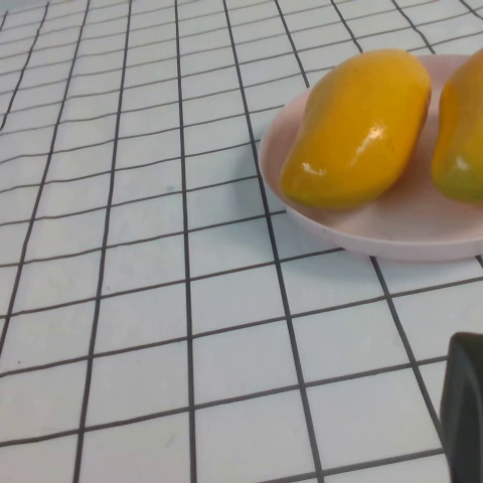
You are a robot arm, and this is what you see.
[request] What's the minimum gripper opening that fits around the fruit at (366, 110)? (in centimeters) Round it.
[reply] ~6 cm
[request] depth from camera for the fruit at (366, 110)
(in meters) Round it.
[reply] ~0.30 m
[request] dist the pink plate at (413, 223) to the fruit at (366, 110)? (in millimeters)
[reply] ~63 mm
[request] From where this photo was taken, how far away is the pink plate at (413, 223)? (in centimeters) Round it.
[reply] ~32 cm
